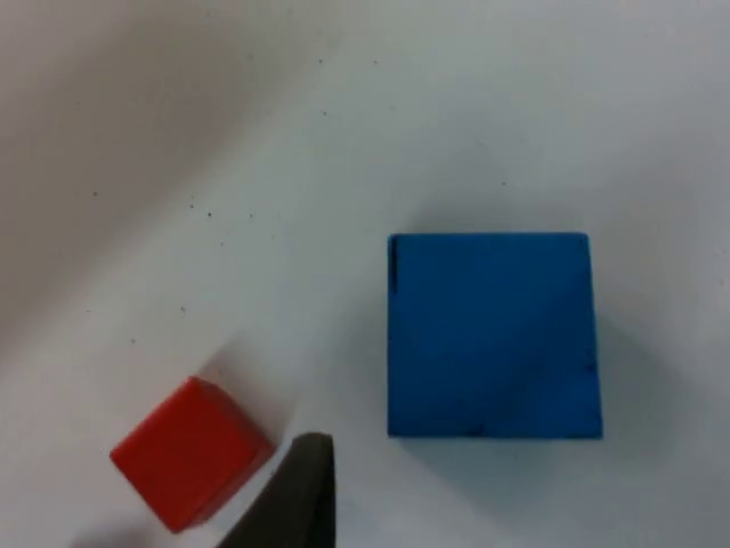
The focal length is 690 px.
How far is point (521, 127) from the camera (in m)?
0.235
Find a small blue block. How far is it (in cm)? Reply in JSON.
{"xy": [493, 319], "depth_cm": 17.1}
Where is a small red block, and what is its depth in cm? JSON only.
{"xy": [196, 450], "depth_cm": 18.6}
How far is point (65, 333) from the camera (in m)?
0.222
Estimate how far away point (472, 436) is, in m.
0.166
